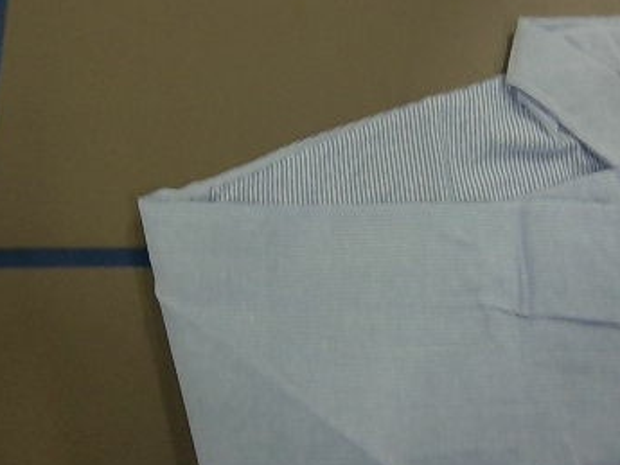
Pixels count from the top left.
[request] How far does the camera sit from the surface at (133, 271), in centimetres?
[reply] approx. 41.4 cm
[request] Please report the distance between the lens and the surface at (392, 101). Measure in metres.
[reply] approx. 0.454 m
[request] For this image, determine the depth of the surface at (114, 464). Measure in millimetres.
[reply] approx. 384 mm
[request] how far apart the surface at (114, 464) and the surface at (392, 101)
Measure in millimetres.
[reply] approx. 232 mm
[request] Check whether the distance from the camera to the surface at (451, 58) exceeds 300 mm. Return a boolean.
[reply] true
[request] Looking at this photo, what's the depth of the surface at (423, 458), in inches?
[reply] approx. 15.2 in
